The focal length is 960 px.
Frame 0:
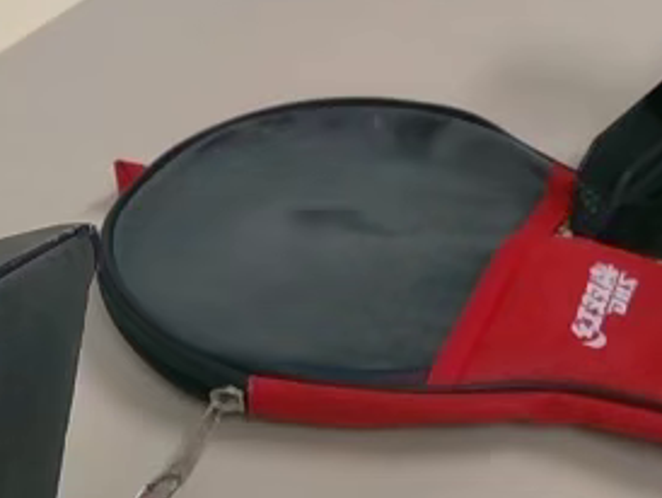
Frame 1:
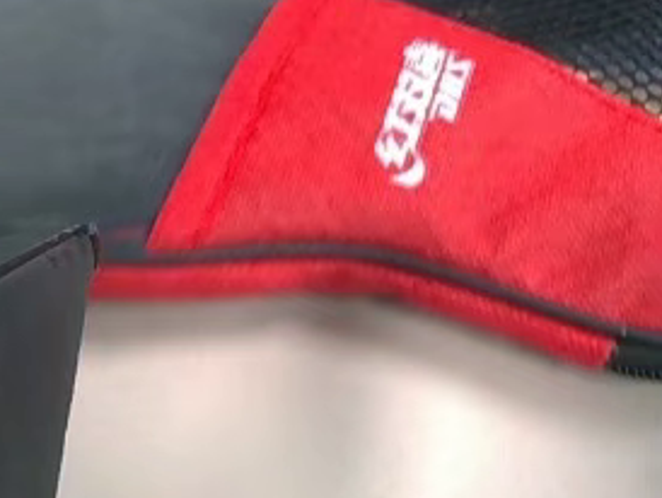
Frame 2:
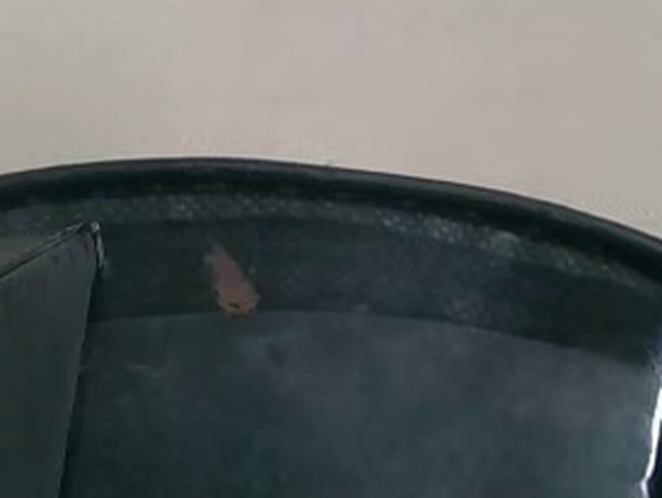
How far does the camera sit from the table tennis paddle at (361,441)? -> approximately 10 centimetres
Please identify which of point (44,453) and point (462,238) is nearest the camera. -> point (44,453)
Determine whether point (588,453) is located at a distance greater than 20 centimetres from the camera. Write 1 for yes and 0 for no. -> 0
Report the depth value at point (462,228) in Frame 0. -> approximately 37 centimetres
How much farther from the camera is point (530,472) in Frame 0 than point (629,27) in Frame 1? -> 7 centimetres
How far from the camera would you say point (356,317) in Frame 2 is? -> approximately 11 centimetres
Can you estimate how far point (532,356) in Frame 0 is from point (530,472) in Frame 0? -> approximately 4 centimetres
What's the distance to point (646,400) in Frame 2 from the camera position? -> approximately 10 centimetres
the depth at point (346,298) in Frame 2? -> approximately 11 centimetres
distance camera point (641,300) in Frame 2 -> approximately 11 centimetres
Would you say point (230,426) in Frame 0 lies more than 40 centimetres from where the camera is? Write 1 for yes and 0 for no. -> 0
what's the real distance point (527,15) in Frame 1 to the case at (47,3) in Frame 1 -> approximately 11 centimetres
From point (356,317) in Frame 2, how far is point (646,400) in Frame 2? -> approximately 3 centimetres
